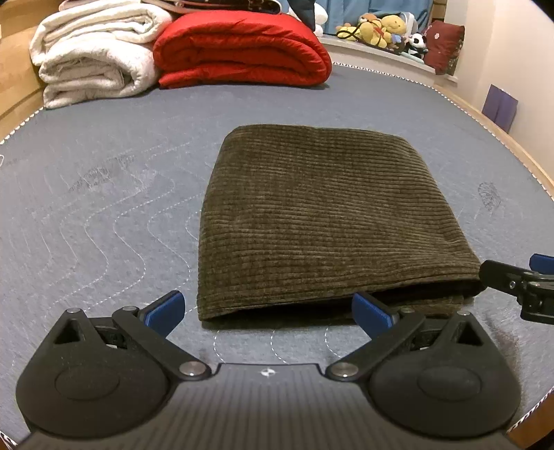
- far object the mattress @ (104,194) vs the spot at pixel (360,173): The mattress @ (104,194).
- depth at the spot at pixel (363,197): 29.0 centimetres.
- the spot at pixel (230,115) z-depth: 57.8 centimetres.
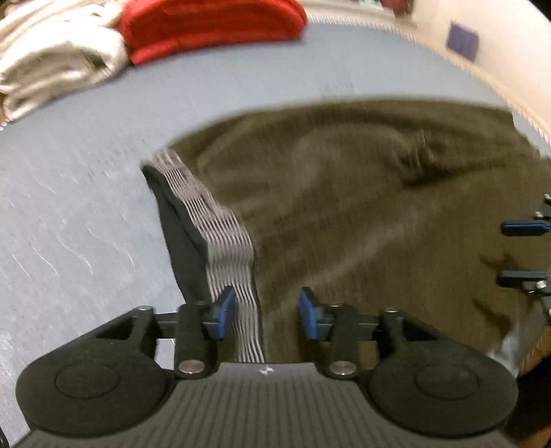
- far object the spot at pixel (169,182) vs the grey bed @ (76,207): The grey bed @ (76,207).
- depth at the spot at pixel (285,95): 42.0 centimetres.
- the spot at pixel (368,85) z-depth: 47.7 centimetres.
